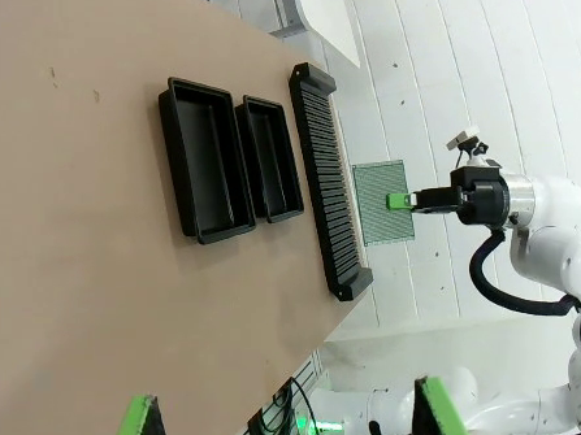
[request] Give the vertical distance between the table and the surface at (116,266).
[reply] ~0.000m
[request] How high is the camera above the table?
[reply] ~0.314m
